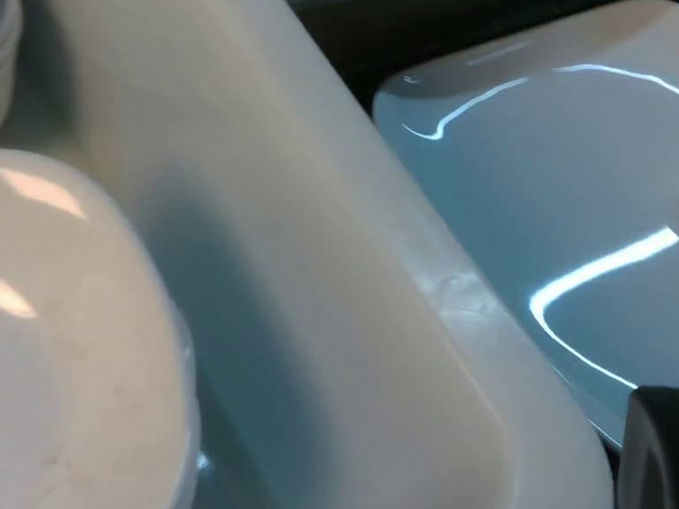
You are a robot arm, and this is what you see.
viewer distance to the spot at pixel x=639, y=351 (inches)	13.5
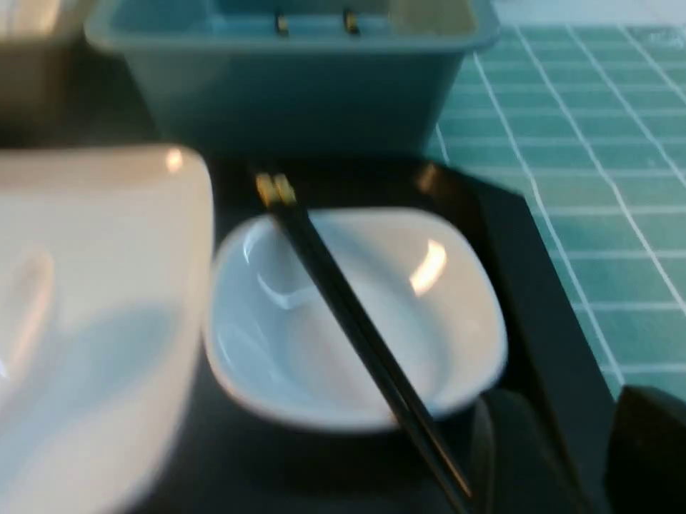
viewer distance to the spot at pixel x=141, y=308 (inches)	12.1
